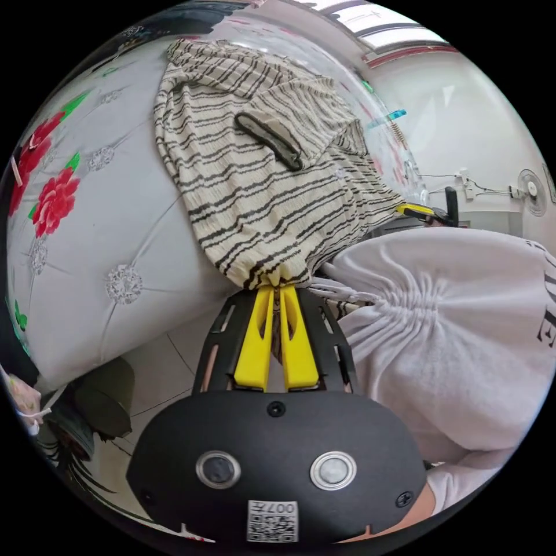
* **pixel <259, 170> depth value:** 0.18 metres
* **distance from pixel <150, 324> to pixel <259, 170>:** 0.21 metres
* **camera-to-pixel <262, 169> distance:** 0.18 metres
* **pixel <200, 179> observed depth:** 0.13 metres
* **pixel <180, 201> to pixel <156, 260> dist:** 0.06 metres
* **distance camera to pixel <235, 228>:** 0.16 metres
